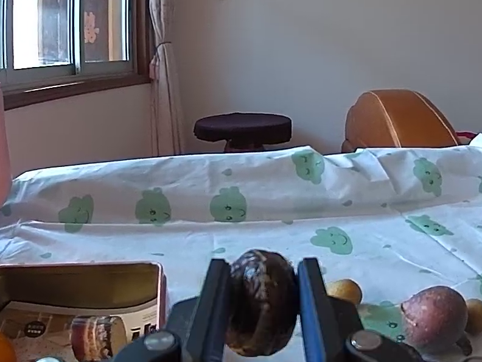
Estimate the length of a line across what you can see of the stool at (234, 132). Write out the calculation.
Physical size ~ 57.7 cm
Edge pixels: (193, 132), (291, 132)
Size in pixels = 291 - 193 = 98 px
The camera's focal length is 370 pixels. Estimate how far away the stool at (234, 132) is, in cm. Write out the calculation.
Depth = focal length * physical size / size in pixels = 370 * 57.7 / 98 = 217.8 cm
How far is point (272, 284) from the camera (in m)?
0.11
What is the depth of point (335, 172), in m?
0.49
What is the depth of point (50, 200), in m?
0.41
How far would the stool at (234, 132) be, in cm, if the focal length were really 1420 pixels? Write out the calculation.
Depth = focal length * physical size / size in pixels = 1420 * 57.7 / 98 = 836.1 cm
